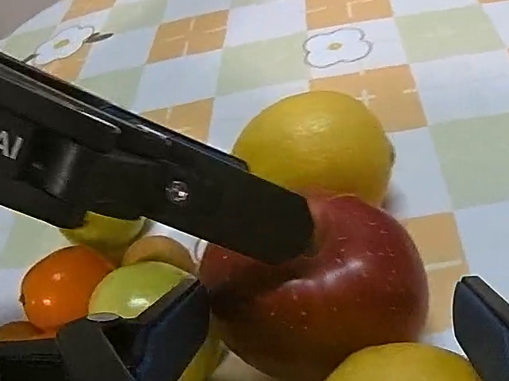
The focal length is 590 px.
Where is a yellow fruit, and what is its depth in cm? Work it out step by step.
Location: (319, 137)
Opposite edges: (243, 129), (392, 154)
Span in the image = sqrt((392 - 243)^2 + (154 - 129)^2) = 151 px
Real span ≈ 5.6 cm
Distance from the camera = focal length * real span / span in the image = 590 * 5.6 / 151 = 21.9 cm
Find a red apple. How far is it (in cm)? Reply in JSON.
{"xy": [292, 320], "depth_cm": 13.6}
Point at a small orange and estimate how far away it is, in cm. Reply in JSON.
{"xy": [59, 283], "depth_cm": 19.9}
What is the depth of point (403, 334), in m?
0.142
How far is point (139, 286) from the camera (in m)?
0.167
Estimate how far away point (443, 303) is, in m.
0.201
